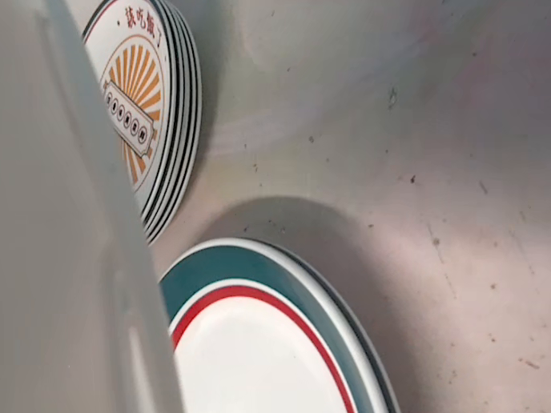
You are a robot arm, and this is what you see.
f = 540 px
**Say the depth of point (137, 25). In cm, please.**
36.4

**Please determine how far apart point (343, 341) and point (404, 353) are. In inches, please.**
1.2

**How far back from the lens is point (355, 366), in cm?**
22.7

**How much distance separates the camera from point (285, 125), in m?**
0.304

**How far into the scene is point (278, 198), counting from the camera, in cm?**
30.3

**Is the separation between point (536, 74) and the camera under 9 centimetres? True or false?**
False

